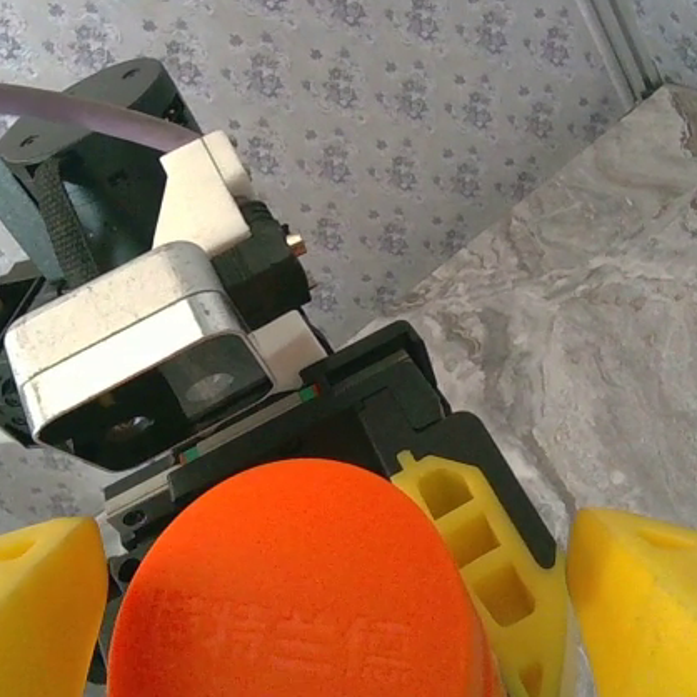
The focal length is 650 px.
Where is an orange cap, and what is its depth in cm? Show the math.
Pixel: (305, 581)
Edges: (134, 578), (459, 578)
Span in pixels = 459 - 134 = 325 px
Real span ≈ 4.6 cm
Distance from the camera = focal length * real span / span in pixels = 650 * 4.6 / 325 = 9.2 cm
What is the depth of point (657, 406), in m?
0.498
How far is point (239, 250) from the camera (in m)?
0.130
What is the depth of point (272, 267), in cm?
12.7
